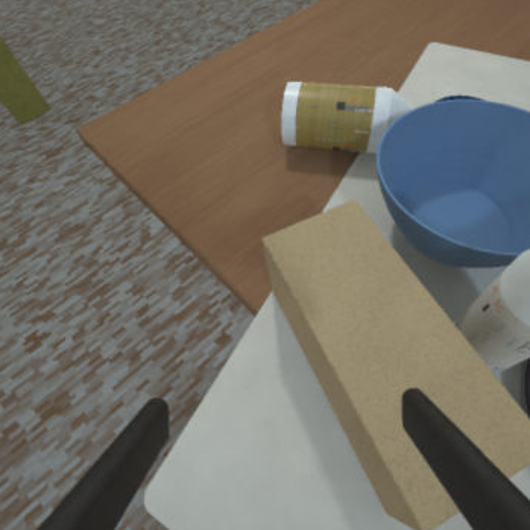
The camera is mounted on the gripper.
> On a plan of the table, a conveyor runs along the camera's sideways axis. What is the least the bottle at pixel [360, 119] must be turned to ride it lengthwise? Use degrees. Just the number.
13
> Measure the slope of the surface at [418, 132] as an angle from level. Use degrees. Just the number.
69
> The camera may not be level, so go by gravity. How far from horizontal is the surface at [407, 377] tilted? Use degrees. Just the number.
0
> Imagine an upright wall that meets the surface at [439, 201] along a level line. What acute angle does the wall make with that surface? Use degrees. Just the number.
90
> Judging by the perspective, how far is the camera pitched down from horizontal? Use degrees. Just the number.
59
